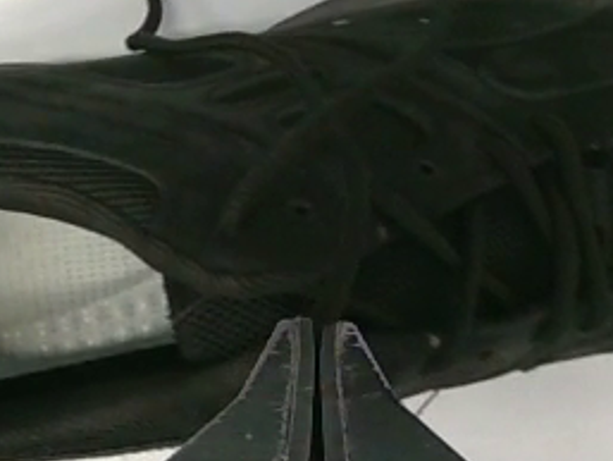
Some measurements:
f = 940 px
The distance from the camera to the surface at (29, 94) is 198 millimeters.
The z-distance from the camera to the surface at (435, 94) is 205 millimeters.
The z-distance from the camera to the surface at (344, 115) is 198 millimeters.
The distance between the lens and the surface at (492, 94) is 207 millimeters.
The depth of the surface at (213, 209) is 174 millimeters.
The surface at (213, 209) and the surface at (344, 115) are 40 millimeters apart.
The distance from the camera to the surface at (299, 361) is 121 millimeters.
